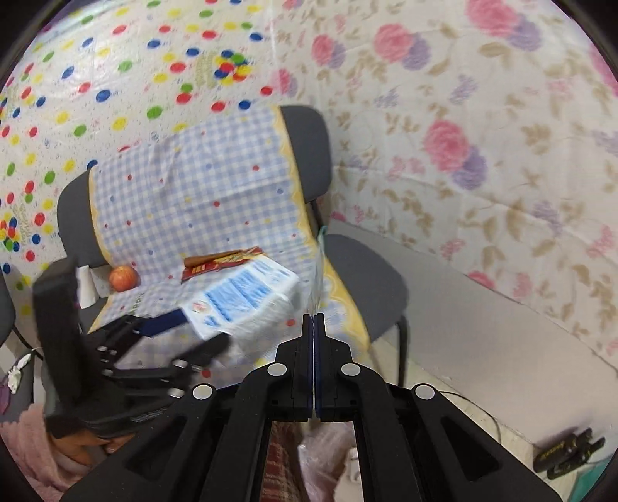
What's the straight distance from point (265, 406) over to point (202, 79)? I need it in inches. Use a full sentence.
Point (265, 406) and point (202, 79) are 34.8 inches apart.

From the camera, how far is point (383, 102)? I need it in inches. Use a full sentence.
Seen from the camera, point (383, 102) lies at a depth of 17.7 inches.

How far is point (383, 102) located from point (190, 370)? I need it in inches. Use a full sentence.
distance from point (383, 102) to point (190, 370) is roughly 23.8 inches

what depth is point (202, 79) at
I need it in inches. Use a full sentence.
Point (202, 79) lies at roughly 21.6 inches from the camera.

Measure how far point (428, 88) and point (290, 160) are from each other. I need it in inches. Tell me briefly.
Straight-line distance, point (428, 88) to point (290, 160): 14.5 inches.

What's the depth of point (287, 245) in this frame? I need it in inches. Use a full sentence.
In camera coordinates, point (287, 245) has a depth of 22.7 inches.

